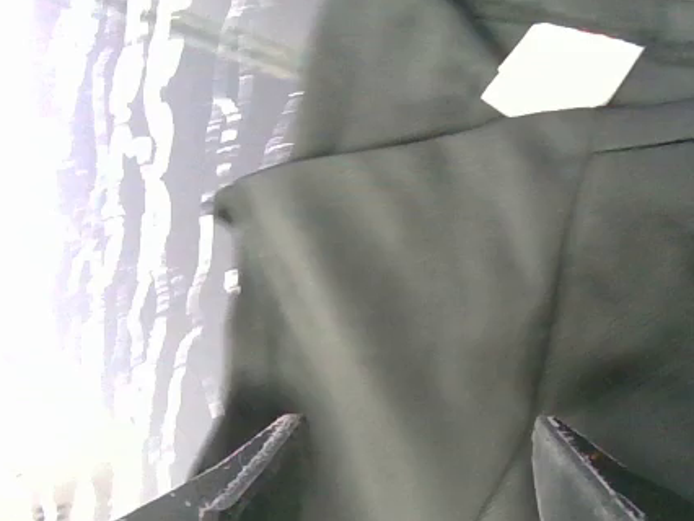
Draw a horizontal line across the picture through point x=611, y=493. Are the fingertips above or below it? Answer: above
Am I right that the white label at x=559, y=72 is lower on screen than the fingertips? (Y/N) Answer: N
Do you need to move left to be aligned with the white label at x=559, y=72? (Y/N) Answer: N
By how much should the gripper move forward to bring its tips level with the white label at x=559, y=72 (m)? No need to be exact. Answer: 0.07 m
